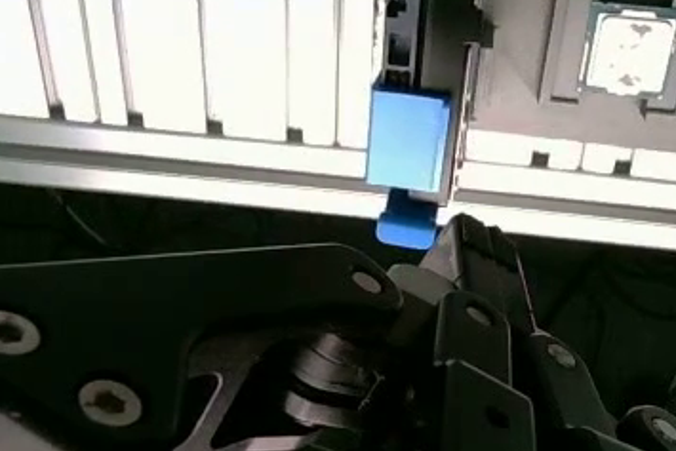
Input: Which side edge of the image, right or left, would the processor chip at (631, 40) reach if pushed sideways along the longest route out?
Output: left
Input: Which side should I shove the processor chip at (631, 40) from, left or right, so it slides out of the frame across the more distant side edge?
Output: right
